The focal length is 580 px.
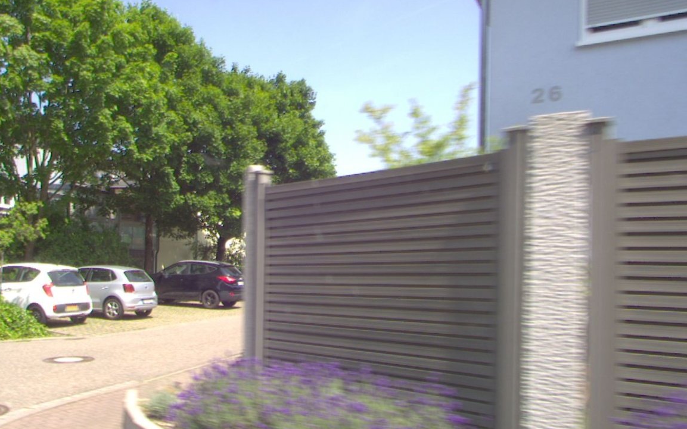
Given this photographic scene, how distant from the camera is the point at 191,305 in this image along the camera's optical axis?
857 inches

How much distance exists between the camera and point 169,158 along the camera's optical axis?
20909 millimetres

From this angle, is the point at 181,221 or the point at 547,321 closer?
the point at 547,321

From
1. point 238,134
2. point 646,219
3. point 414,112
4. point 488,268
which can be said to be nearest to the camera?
point 646,219

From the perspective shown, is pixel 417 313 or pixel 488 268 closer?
pixel 488 268

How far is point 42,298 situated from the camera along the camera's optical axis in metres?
13.0

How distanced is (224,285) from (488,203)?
59.4ft

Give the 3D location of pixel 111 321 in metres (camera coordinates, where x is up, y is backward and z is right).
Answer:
(-2.78, -15.09, -6.30)

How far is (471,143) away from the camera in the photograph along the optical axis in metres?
4.45

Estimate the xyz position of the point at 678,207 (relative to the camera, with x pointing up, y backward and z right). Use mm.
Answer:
(23, -2873, 1499)

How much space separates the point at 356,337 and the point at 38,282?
11.9 metres

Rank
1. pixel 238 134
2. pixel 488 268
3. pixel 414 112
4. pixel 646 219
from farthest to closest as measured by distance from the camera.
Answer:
pixel 238 134
pixel 414 112
pixel 488 268
pixel 646 219

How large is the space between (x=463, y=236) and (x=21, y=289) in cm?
1301

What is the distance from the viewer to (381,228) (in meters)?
3.70

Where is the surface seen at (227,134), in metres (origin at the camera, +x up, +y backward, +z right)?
(3.00, -22.59, -4.51)

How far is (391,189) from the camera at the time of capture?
3.67 m

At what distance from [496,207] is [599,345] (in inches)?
32.0

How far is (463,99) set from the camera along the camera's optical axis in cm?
470

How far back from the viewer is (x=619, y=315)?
114 inches

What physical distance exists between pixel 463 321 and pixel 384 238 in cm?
70

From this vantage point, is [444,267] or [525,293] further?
[444,267]

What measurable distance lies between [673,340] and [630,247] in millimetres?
438

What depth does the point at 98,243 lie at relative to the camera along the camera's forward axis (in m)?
20.0
